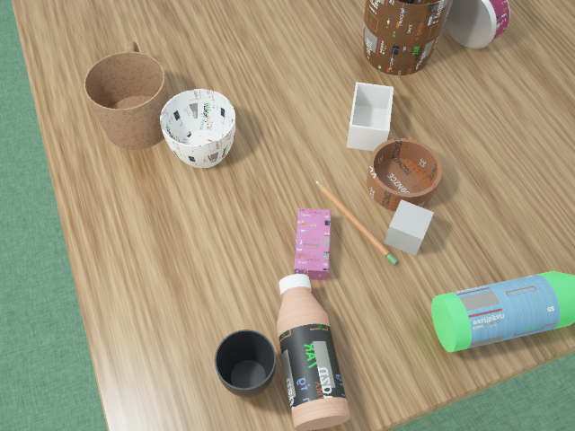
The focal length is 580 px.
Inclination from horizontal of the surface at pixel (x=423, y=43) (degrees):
86
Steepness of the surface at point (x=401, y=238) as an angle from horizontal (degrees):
90
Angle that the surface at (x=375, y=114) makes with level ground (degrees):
0
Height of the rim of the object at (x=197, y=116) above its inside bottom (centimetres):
5.5
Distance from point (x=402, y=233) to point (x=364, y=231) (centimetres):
4.7
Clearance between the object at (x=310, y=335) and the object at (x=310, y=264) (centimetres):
1.0
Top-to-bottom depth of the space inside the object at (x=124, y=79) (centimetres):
6.7
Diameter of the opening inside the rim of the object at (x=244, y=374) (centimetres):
4.9
